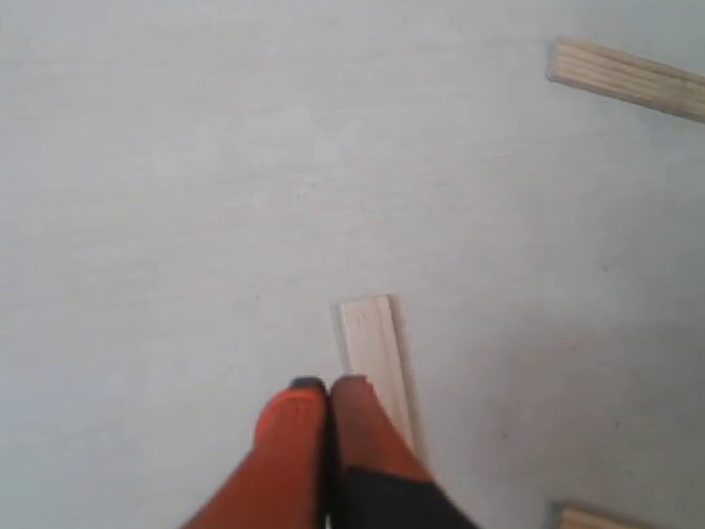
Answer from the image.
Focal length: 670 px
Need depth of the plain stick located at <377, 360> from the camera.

approx. 24.8 cm

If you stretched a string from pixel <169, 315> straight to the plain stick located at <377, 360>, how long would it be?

approx. 7.6 cm

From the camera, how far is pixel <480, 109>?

approx. 28.0 cm

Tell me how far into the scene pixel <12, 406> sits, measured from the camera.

approx. 21.2 cm

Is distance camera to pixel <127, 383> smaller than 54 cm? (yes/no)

yes

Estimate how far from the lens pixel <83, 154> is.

approx. 23.0 cm

